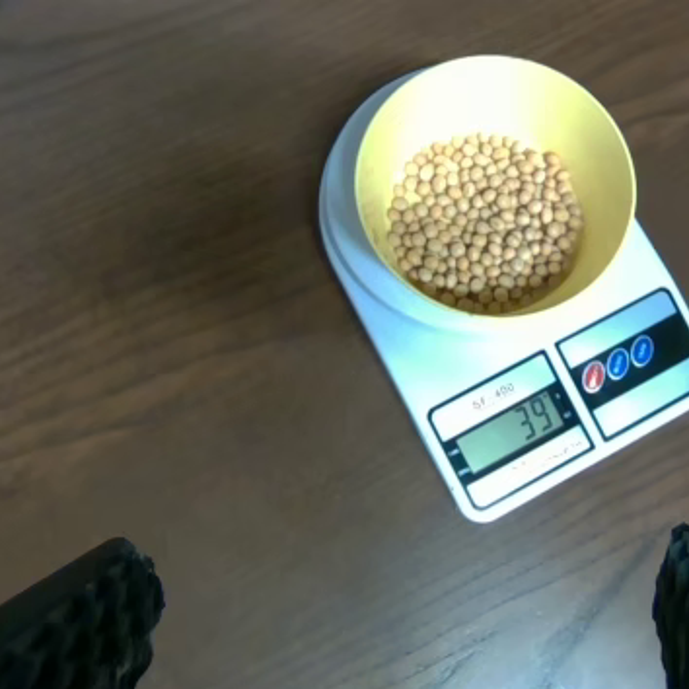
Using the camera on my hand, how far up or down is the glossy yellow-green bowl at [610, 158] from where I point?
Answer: Up: 2.6 centimetres.
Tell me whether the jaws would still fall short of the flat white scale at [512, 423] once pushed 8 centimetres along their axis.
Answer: Yes.
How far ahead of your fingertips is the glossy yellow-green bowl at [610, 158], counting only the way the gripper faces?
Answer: ~21.7 centimetres.
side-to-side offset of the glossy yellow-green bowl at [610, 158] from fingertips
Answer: Right: 8.9 centimetres.
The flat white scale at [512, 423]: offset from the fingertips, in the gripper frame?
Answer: Right: 5.1 centimetres, then down: 9.6 centimetres, then forward: 19.3 centimetres.
